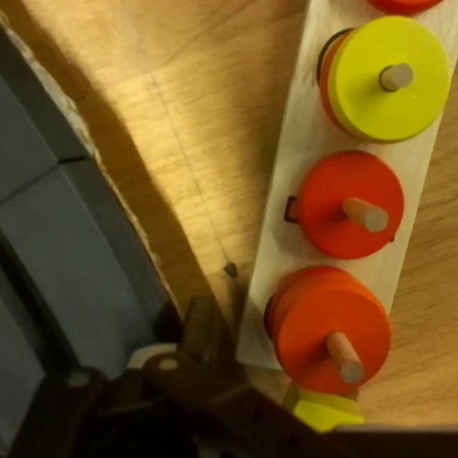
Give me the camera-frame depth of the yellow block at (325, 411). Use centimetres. It's about 17.6 centimetres away.
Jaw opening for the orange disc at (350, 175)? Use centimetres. About 3.6 centimetres across.
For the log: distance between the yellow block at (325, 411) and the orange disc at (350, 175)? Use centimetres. Around 8.2 centimetres, point to point.
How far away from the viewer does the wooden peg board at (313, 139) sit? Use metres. 0.173 metres or so.
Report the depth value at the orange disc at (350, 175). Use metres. Approximately 0.166 metres.
